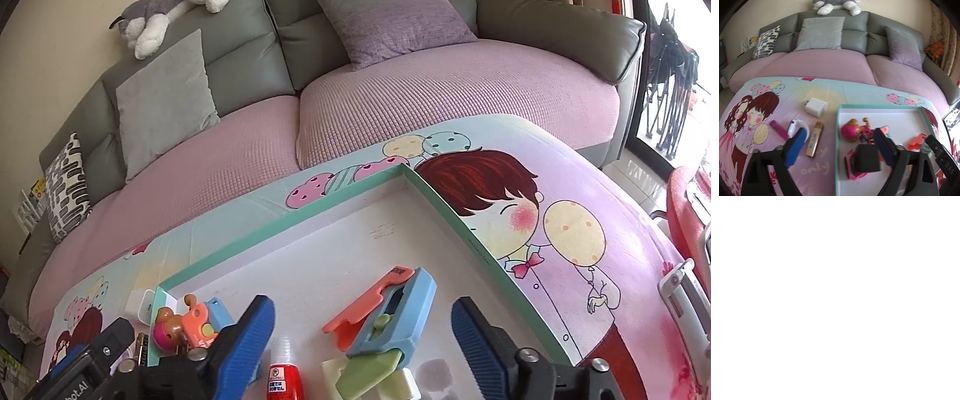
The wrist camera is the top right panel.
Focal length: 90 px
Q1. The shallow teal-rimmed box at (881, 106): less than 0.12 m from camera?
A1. No

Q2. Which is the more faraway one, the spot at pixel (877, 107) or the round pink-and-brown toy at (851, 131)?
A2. The spot at pixel (877, 107), I'd say.

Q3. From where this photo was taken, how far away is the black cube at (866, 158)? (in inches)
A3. Maybe 4.9 in.

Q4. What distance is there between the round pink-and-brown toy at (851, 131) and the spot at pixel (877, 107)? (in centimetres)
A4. Around 10.5 cm.

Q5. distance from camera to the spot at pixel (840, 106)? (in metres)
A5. It's roughly 0.220 m from the lens.

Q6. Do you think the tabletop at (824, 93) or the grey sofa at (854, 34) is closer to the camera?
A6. The tabletop is closer to the camera.

